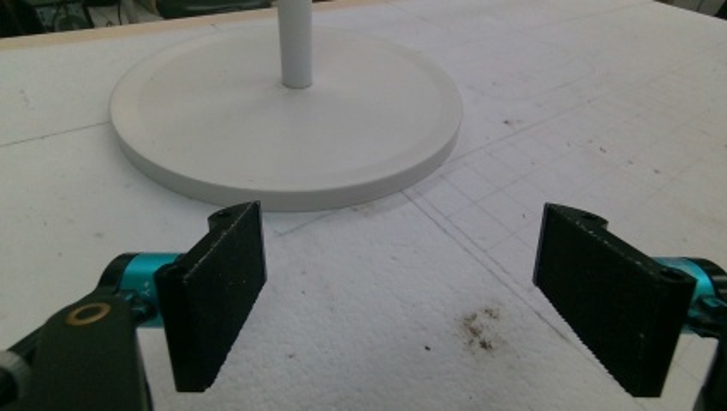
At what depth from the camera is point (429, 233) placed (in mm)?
164

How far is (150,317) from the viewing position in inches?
2.77

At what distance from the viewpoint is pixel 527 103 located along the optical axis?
264 mm

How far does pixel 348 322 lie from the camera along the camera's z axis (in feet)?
0.42

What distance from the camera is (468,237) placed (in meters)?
0.16

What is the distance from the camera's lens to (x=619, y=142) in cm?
23.6

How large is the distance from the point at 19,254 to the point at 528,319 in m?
0.19

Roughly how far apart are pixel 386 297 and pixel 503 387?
0.157 feet

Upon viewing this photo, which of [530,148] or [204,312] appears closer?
[204,312]

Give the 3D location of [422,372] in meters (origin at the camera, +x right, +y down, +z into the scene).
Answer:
(0.019, 0.053, 0.119)

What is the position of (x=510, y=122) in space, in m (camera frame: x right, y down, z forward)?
(0.096, -0.055, 0.243)

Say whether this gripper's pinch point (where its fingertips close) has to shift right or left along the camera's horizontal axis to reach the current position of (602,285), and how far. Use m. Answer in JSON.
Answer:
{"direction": "right", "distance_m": 0.040}

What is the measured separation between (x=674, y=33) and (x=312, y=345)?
21.44 inches

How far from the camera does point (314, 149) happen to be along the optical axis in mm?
183

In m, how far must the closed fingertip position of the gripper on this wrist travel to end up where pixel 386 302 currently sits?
0.04

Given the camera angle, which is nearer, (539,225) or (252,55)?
(539,225)

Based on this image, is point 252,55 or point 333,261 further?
point 252,55

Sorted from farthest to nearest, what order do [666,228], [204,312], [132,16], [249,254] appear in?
[132,16], [666,228], [249,254], [204,312]

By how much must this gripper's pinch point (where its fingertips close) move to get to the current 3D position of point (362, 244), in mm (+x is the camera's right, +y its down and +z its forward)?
(-10, 9, 42)

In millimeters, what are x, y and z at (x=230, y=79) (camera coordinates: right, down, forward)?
(-82, -78, 229)

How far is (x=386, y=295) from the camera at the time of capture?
0.14 metres

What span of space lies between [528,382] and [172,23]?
371 millimetres

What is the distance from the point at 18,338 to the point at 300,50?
17.9 centimetres

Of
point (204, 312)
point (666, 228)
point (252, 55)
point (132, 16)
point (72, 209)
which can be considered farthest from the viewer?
point (132, 16)

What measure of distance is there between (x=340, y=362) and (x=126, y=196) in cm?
12.1

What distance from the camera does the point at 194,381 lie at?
0.224ft

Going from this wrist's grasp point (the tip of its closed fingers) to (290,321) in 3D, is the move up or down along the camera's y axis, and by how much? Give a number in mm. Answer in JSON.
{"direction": "down", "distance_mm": 32}
